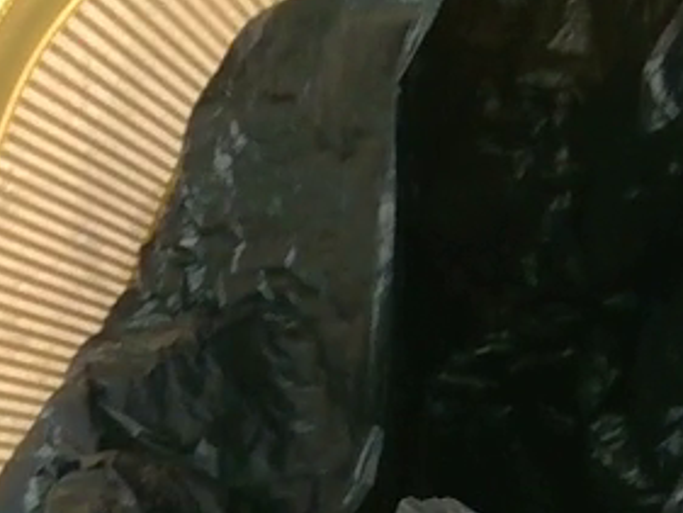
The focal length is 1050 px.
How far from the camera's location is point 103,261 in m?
0.353

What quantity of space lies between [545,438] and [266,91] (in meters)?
0.135

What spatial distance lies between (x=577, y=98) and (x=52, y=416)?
0.145m

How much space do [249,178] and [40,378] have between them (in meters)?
0.100

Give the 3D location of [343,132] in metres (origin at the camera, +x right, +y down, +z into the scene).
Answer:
(0.000, -0.029, 0.257)

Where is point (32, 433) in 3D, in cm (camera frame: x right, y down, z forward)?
(-7.4, 4.2, 24.0)

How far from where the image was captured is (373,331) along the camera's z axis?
0.232 metres

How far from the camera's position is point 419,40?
0.694 feet

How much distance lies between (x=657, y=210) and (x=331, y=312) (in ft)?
0.260

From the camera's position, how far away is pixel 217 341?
0.269m

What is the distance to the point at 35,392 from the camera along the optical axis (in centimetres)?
33.3

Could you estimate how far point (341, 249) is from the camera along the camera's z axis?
263 millimetres

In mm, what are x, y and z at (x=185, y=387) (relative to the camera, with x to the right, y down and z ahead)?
(-38, 32, 248)

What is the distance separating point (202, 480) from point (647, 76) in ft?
0.389

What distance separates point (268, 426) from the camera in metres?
0.248

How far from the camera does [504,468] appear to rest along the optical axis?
0.329m

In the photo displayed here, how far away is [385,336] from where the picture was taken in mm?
230

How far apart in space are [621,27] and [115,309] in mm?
190
